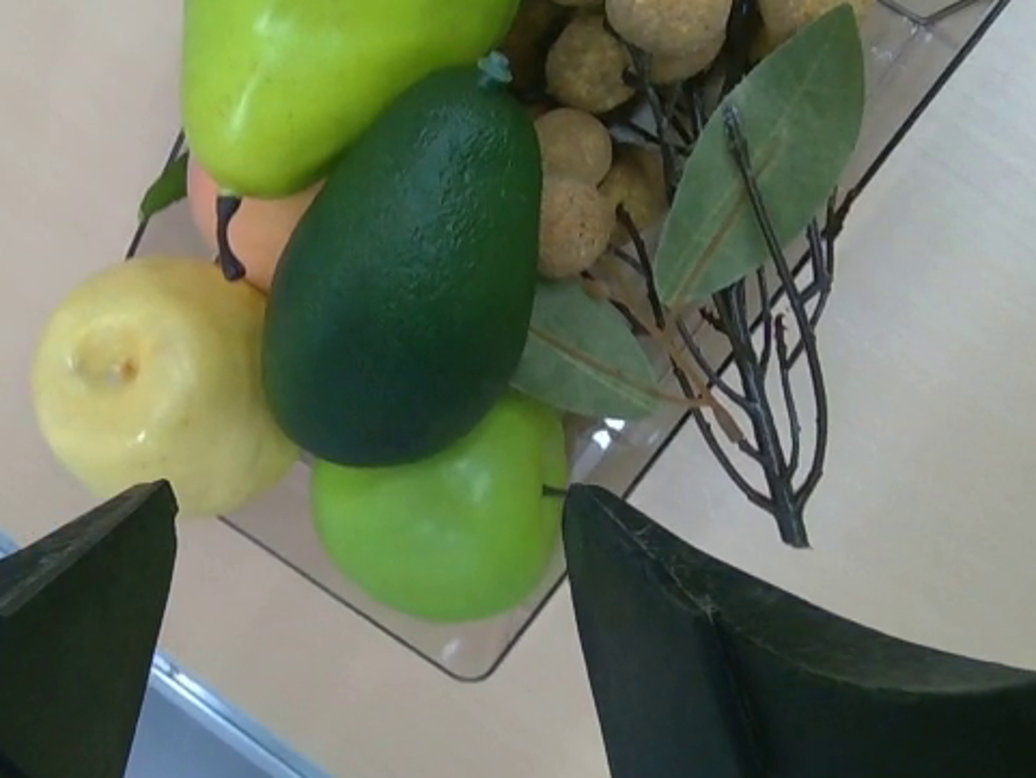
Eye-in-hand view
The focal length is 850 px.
Input: If we keep only the pixel columns to the right of the avocado's center, is the leaf's center kept?
Output: yes
Input: If this photo were flipped left-to-right, would the leaf be to the left or right of the green apple located at (438, 524)?
Output: left
Input: Which side of the pear, right or left, should a spoon go if it must sit between the pear and the yellow apple located at (147, 384) in the picture?
Output: left
Input: Put a dot at the midpoint of the yellow apple located at (147, 384) and the avocado: is the avocado to the dot's left or right?
Output: right
